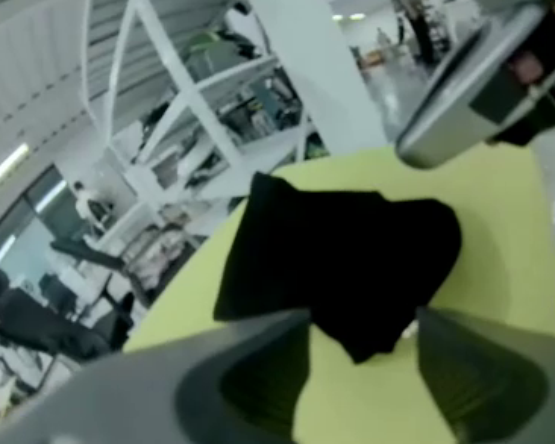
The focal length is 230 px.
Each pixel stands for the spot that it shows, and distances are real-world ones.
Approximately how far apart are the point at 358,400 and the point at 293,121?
160.5cm

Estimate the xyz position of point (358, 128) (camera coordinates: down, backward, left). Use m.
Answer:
(-0.452, -0.982, -0.365)

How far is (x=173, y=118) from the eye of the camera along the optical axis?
3.003 ft

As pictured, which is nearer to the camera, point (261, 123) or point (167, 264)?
point (167, 264)

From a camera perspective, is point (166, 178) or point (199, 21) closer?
point (199, 21)

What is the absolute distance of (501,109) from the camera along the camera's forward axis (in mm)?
58

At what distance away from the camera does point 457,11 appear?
138.5cm

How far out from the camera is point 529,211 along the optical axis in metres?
0.147

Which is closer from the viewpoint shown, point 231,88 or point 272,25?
point 272,25

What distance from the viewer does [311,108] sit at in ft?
3.279

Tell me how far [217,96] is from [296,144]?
580 millimetres

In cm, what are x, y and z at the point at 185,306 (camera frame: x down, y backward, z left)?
(15.2, -42.6, 17.1)

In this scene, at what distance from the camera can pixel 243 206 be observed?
1.985 feet

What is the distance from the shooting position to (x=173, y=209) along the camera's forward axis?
12.514ft

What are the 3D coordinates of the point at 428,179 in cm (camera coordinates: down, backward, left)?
(-6.2, -28.1, -21.8)

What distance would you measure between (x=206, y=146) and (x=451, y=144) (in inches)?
56.49

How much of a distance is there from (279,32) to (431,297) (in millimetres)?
1091

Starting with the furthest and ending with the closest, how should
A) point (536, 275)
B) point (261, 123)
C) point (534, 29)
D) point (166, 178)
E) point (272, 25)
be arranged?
1. point (166, 178)
2. point (261, 123)
3. point (272, 25)
4. point (536, 275)
5. point (534, 29)

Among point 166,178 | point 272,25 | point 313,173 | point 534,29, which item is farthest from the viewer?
point 166,178

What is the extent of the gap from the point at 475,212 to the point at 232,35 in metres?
1.256

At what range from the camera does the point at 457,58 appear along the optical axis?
0.297 ft

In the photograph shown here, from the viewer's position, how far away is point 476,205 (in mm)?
202

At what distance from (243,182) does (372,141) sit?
0.660m
